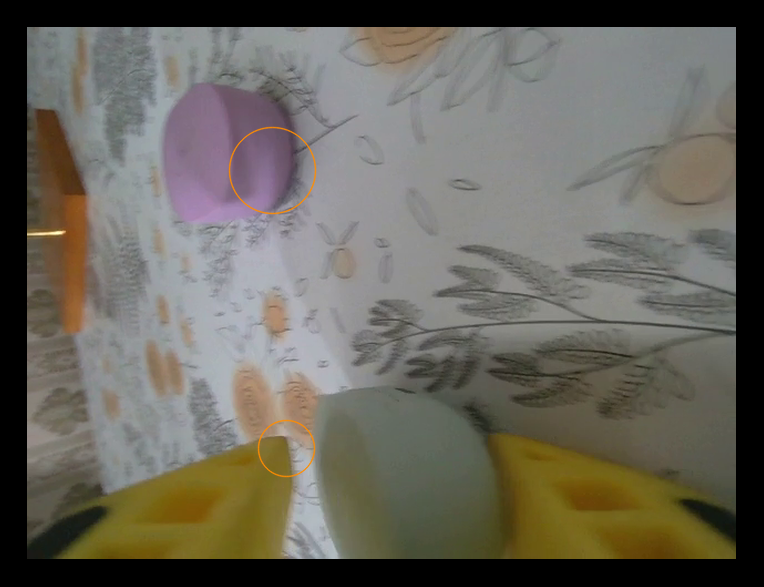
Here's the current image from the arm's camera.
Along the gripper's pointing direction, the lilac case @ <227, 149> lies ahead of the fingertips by 6.0 cm.
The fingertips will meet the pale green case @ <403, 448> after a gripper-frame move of 0.2 cm right, 1.0 cm up and 0.8 cm back.
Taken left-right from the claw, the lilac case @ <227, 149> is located 4.6 cm left.
